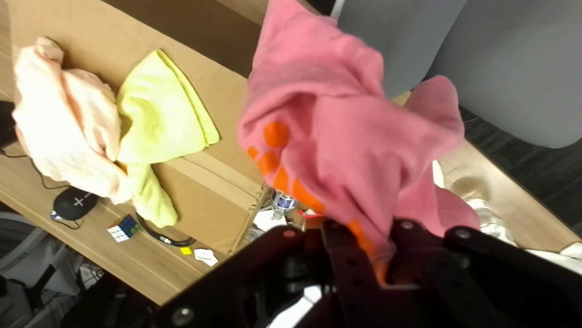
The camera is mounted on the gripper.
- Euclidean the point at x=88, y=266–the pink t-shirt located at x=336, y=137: 308.9 centimeters
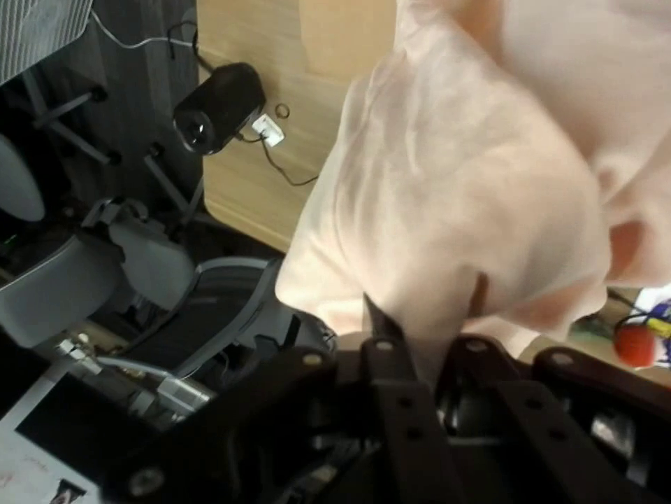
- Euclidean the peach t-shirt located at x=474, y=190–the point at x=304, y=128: 94.7 centimeters
